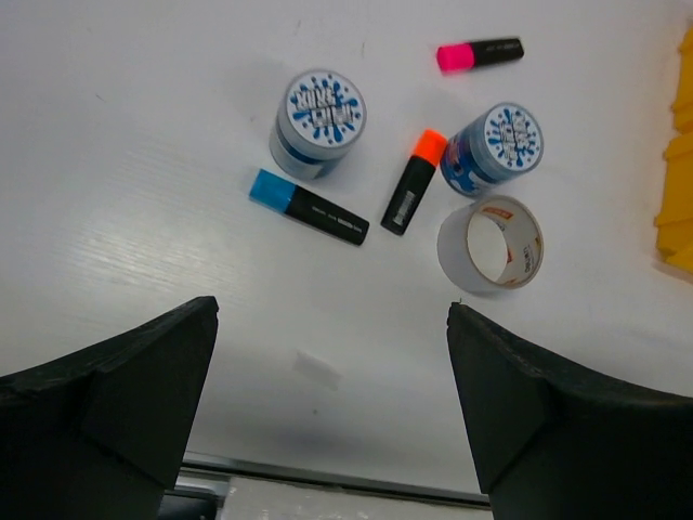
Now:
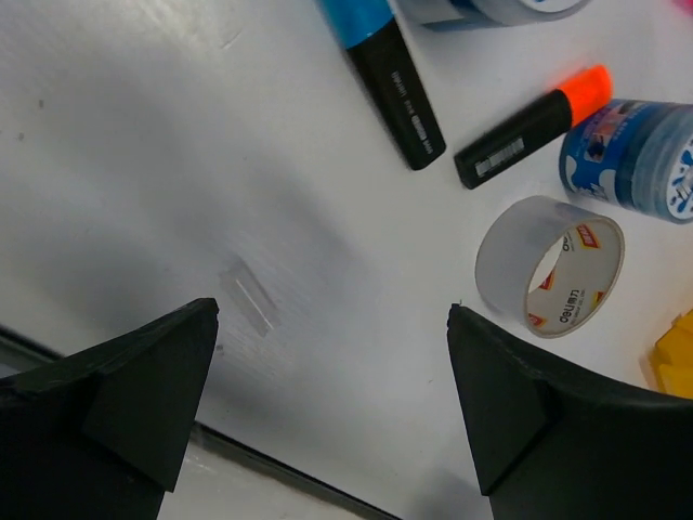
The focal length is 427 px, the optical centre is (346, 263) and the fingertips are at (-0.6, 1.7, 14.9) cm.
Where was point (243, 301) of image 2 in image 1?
[313, 375]
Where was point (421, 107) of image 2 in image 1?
[339, 212]
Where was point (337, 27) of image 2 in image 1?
[272, 206]
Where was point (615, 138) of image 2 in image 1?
[459, 156]
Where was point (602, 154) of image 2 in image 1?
[461, 167]
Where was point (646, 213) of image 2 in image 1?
[509, 179]
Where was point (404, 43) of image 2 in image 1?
[309, 192]
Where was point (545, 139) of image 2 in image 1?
[425, 182]
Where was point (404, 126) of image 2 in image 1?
[336, 227]
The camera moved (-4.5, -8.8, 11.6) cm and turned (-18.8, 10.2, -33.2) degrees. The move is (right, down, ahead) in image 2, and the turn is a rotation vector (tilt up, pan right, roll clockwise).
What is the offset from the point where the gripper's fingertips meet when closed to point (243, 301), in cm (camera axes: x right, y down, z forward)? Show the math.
Match in image 1: (313, 375)
Lens distortion: small
With the camera's turn undone = (313, 375) rotated by (18.8, -10.2, 33.2) degrees = (222, 182)
Disparity in y = 182 - 301 = -119 px
Pixels from centre = 182 - 263 = -81 px
Depth = (focal length * move down - pixels from centre * move ahead) / disparity = (427 * (-8.8) - (-81) * 11.6) / (-119) = (-3757.6 - (-939.6)) / (-119) = -2818 / (-119) = 23.7 cm
Right of the camera = (x - centre x) * depth / focal length = (243 - 346) * 23.7 / 427 = -5.7 cm
Down from the camera = (y - centre y) * depth / focal length = (301 - 263) * 23.7 / 427 = 2.1 cm
From the fingertips = (right, down, depth) - fingertips = (-5.7, 2.1, 23.7) - (-0.6, 1.7, 14.9) = (-5.1, 0.4, 8.8) cm
Between the fingers? no
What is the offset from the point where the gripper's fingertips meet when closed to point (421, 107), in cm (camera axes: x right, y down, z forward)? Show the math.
Match in image 1: (339, 212)
Lens distortion: small
With the camera's turn undone = (339, 212) rotated by (18.8, -10.2, 33.2) degrees = (337, 47)
Disparity in x = 337 - 421 = -84 px
Pixels from centre = 337 - 346 = -9 px
Depth = (focal length * move right - pixels from centre * move ahead) / disparity = (427 * (-4.5) - (-9) * 11.6) / (-84) = (-1921.5 - (-104.4)) / (-84) = -1817.1 / (-84) = 21.6 cm
Right of the camera = (x - centre x) * depth / focal length = (421 - 346) * 21.6 / 427 = 3.8 cm
Down from the camera = (y - centre y) * depth / focal length = (107 - 263) * 21.6 / 427 = -7.9 cm
From the fingertips = (right, down, depth) - fingertips = (3.8, -7.9, 21.6) - (-0.6, 1.7, 14.9) = (4.4, -9.6, 6.7) cm
Between the fingers? no
